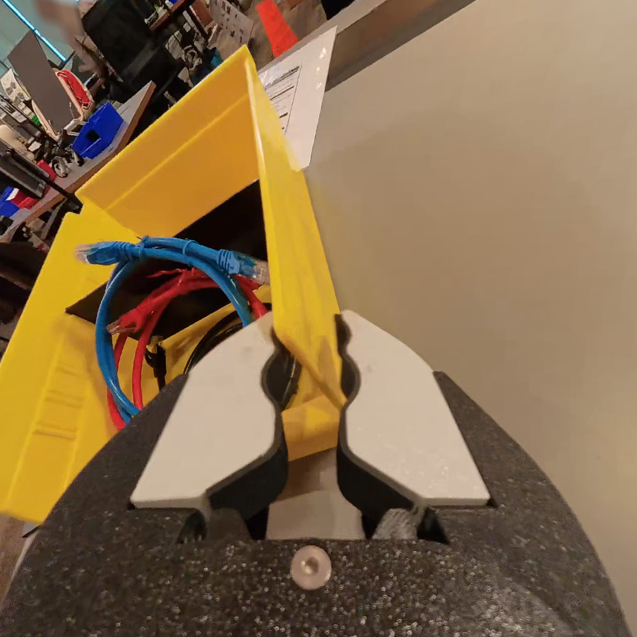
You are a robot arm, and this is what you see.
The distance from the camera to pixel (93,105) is 3385 millimetres.
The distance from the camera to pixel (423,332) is 193 millimetres.
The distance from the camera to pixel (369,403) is 83 millimetres.
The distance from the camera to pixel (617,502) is 120 millimetres.
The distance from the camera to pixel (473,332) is 179 millimetres.
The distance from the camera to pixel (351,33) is 445 millimetres.
